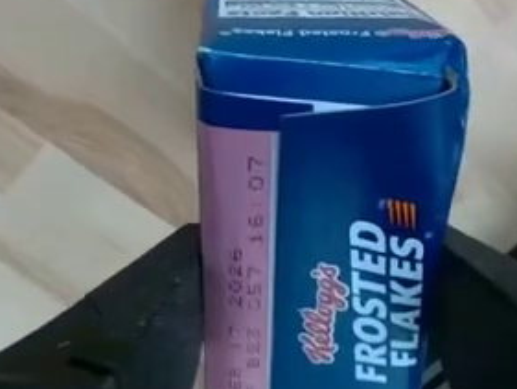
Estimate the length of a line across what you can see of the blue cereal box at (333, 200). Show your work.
True span ≈ 3.8 cm
Opposite edges: (201, 200), (451, 200)
Span in the image = 451 - 201 = 250 px
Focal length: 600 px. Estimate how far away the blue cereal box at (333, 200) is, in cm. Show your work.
Depth = focal length × true span / span in the image = 600 × 3.8 / 250 = 9.1 cm
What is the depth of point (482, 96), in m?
0.218
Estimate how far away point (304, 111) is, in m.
0.085
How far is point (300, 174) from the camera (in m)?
0.088
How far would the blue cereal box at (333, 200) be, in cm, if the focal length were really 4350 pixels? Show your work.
Depth = focal length × true span / span in the image = 4350 × 3.8 / 250 = 66.1 cm
